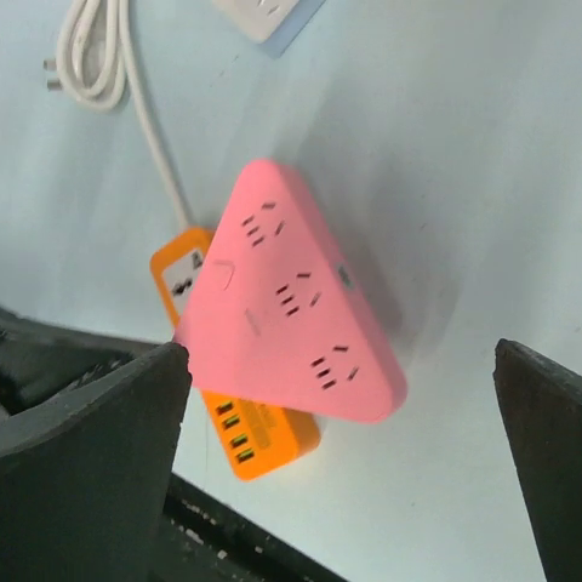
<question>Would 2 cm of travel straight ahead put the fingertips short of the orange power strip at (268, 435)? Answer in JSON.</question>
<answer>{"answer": true}</answer>
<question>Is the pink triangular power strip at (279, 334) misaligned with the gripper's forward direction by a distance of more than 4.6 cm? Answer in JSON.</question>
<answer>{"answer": true}</answer>
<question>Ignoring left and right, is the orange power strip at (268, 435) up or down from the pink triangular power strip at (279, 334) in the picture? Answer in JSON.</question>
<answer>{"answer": "down"}</answer>
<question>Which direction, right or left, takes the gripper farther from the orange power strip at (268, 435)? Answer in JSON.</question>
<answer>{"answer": "right"}</answer>
